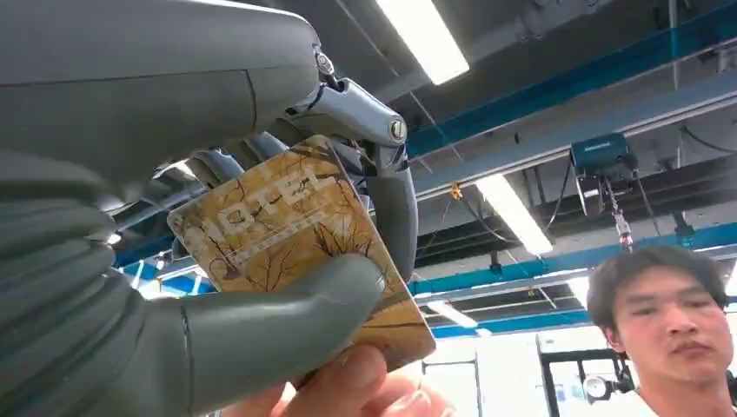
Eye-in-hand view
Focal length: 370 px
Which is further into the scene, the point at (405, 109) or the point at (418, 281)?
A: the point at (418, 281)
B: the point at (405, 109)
A
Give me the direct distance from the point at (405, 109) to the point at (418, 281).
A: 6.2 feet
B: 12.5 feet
A
